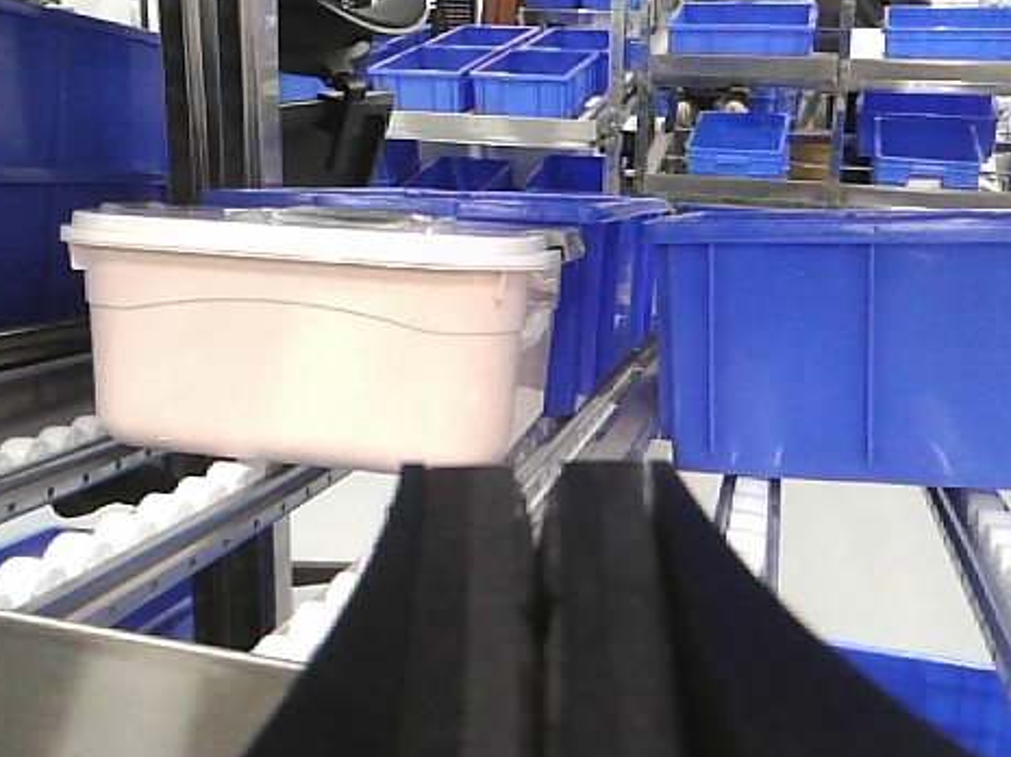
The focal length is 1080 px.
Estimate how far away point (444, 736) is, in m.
0.074
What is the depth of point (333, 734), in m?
0.075
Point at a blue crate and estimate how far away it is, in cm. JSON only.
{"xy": [929, 346], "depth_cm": 65.9}
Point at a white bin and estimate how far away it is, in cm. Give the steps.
Location: (311, 331)
Opposite edges: (91, 331), (537, 344)
Size in pixels = √((537 - 91)² + (344 - 331)²) = 446 px
True size ≈ 28.1 cm
Depth = focal length × true size / size in pixels = 1080 × 28.1 / 446 = 68.0 cm
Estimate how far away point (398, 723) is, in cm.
7.6
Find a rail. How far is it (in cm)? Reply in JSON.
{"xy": [29, 695], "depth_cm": 37.5}
